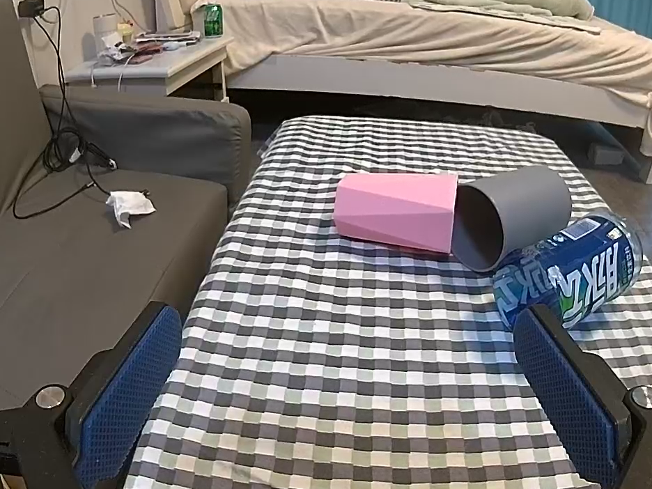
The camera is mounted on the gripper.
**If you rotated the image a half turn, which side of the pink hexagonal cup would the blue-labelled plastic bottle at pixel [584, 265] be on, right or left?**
Left.

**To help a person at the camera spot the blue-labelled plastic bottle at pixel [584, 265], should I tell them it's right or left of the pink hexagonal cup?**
Right.

